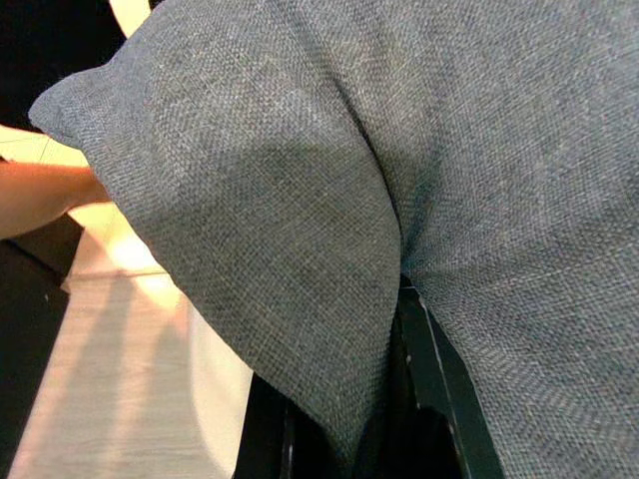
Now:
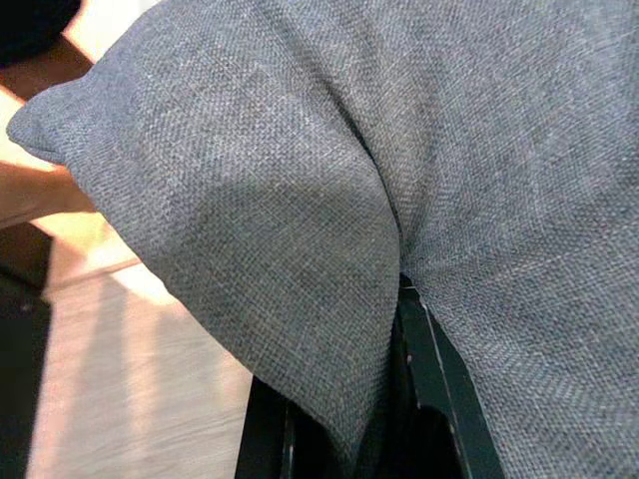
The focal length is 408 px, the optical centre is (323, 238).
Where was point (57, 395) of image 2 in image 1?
[55, 382]
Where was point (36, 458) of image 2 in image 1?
[27, 437]
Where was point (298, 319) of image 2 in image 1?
moved
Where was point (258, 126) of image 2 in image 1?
moved
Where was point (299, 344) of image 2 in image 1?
moved
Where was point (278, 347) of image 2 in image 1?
moved
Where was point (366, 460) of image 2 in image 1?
on the gripper
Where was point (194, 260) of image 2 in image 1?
moved
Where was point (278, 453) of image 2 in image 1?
on the gripper
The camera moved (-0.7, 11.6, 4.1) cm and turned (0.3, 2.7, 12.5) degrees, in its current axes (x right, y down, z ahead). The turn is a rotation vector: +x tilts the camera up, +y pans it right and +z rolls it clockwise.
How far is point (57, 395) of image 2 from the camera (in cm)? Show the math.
Same point in image 1: (55, 382)
Lens distortion: small
Corrected for the turn = (55, 382) rotated by (-0.3, -2.7, -12.5) degrees = (66, 447)
Disparity in y = 447 − 395 = 52 px
Pixels from centre = 447 − 238 = 209 px
Depth = (focal length × move down − pixels from centre × move ahead) / disparity = (408 × 11.6 − 209 × 4.1) / 52 = (4732.8 − 856.9) / 52 = 3875.9 / 52 = 74.5 cm
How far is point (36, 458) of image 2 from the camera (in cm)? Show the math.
Same point in image 1: (27, 437)
Lens distortion: small
Corrected for the turn = (27, 437) rotated by (-0.3, -2.7, -12.5) degrees = (49, 510)
Disparity in y = 510 − 458 = 52 px
Pixels from centre = 510 − 238 = 272 px
Depth = (focal length × move down − pixels from centre × move ahead) / disparity = (408 × 11.6 − 272 × 4.1) / 52 = (4732.8 − 1115.2) / 52 = 3617.6 / 52 = 69.6 cm
